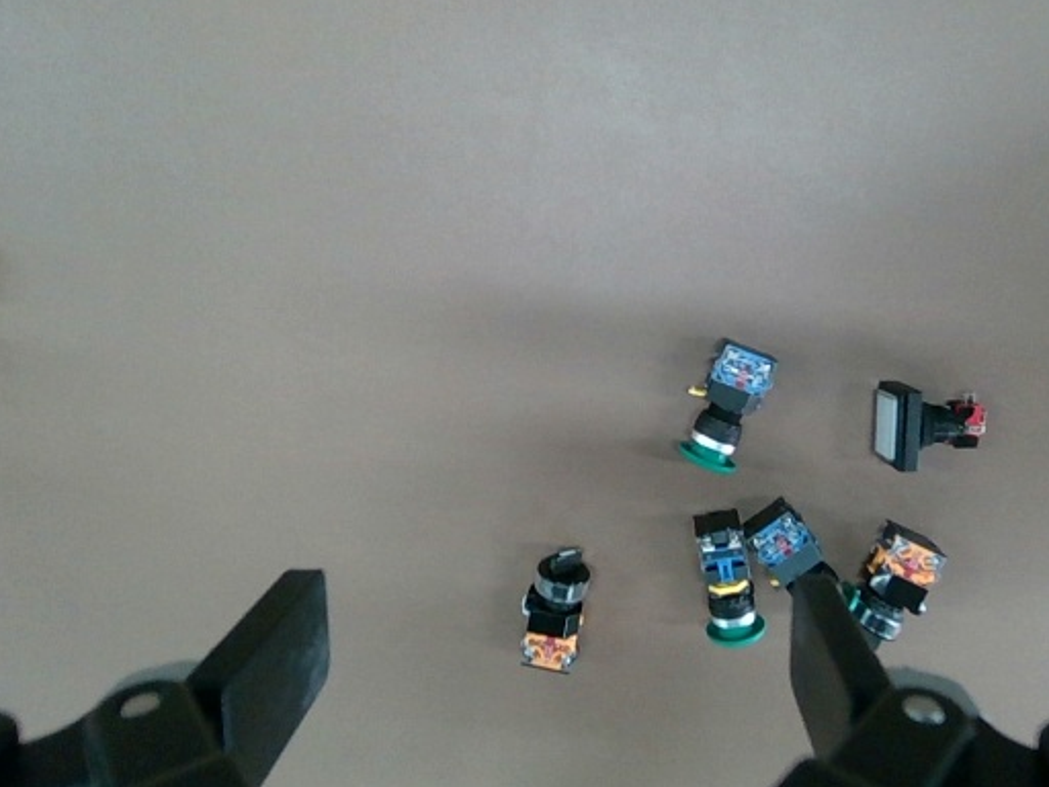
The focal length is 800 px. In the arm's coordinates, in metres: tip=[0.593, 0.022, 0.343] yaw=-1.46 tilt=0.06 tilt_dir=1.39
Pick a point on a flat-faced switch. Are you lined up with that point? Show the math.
Flat-faced switch: pixel (922, 423)
Where the gripper would land: (627, 345)
Error right in the picture: about 0.182 m
Error up in the picture: about -0.047 m
Picture right, in the arm's axes = (cos(yaw), sin(yaw)) = (cos(-1.46), sin(-1.46)) = (0.111, -0.994)
Picture up, in the arm's axes = (-sin(yaw), cos(yaw)) = (0.994, 0.111)
Move = error right * picture right + error up * picture up = 0.182 * (0.111, -0.994) + (-0.047) * (0.994, 0.111) = (-0.027, -0.186) m
Target = tip + move = (0.593, 0.022) + (-0.027, -0.186) = (0.566, -0.164) m
Length of the move = sqrt((-0.027)^2 + (-0.186)^2) = 0.188 m
Lined up (within 0.02 m)? 0.188 >= 0.02, so no
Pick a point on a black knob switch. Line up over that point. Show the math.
Black knob switch: pixel (552, 607)
Where the gripper would land: (627, 345)
Error right in the picture: about -0.051 m
Error up in the picture: about -0.166 m
Picture right, in the arm's axes = (cos(yaw), sin(yaw)) = (cos(-1.46), sin(-1.46)) = (0.111, -0.994)
Picture up, in the arm's axes = (-sin(yaw), cos(yaw)) = (0.994, 0.111)
Move = error right * picture right + error up * picture up = -0.051 * (0.111, -0.994) + (-0.166) * (0.994, 0.111) = (-0.171, 0.032) m
Target = tip + move = (0.593, 0.022) + (-0.171, 0.032) = (0.422, 0.054) m
Length of the move = sqrt((-0.171)^2 + 0.032^2) = 0.174 m
Lined up before the move (within 0.02 m)? 0.174 >= 0.02, so no
